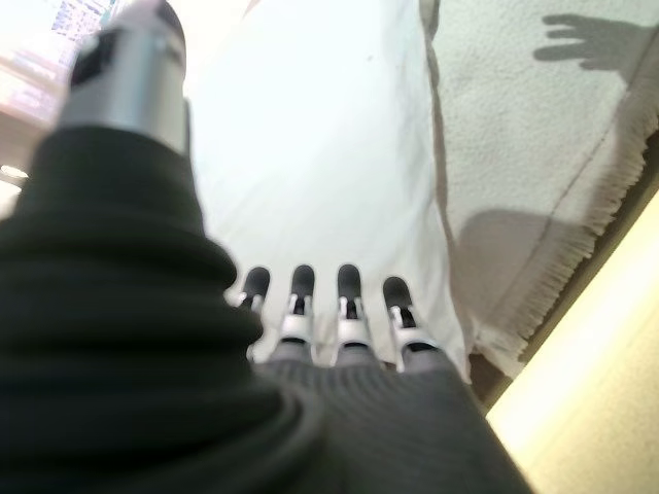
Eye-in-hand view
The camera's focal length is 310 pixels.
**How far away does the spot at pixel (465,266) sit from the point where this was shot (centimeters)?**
40.9

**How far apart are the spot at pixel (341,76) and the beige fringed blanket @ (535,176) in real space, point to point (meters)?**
0.310

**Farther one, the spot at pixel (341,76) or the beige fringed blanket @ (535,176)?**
spot at pixel (341,76)

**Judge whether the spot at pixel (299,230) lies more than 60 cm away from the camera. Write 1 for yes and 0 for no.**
0

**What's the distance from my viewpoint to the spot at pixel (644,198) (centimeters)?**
37.4

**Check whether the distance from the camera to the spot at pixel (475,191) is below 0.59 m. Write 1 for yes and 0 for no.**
1

